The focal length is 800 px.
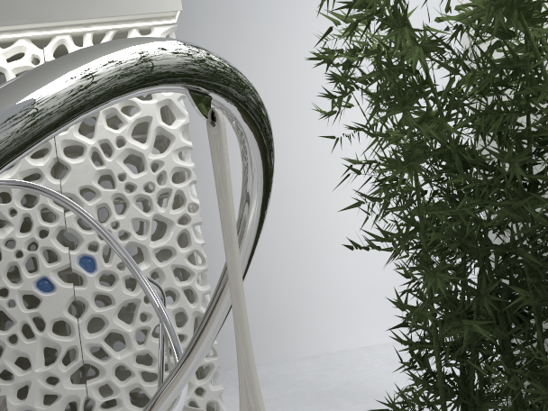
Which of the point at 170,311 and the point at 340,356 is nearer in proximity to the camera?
the point at 170,311

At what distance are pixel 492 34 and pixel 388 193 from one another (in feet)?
5.99

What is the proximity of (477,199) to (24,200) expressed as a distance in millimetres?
5664

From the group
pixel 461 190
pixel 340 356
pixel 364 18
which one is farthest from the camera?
pixel 340 356

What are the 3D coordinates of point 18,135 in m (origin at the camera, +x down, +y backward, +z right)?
(-0.06, -0.62, -0.20)

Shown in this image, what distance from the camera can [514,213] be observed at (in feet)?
10.3

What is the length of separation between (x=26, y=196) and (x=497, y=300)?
4520 mm

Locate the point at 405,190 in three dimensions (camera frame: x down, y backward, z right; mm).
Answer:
(-94, -5081, 824)

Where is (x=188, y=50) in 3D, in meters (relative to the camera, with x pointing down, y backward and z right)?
(-0.17, -0.87, -0.09)

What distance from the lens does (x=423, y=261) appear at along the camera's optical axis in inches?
131

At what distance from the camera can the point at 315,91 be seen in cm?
854

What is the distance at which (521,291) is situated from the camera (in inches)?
123

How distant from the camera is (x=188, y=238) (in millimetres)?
6008

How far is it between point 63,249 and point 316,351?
358 centimetres

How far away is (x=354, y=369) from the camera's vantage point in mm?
7647

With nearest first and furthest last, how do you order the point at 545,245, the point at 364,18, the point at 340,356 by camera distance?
the point at 364,18 < the point at 545,245 < the point at 340,356

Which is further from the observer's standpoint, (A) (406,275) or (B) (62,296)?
(B) (62,296)

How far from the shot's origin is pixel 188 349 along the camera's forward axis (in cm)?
221

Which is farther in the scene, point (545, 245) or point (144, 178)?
point (144, 178)

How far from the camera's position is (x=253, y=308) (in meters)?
8.37

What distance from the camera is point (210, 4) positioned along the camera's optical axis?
8.31 meters

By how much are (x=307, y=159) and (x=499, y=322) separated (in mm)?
5018

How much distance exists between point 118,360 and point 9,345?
791mm
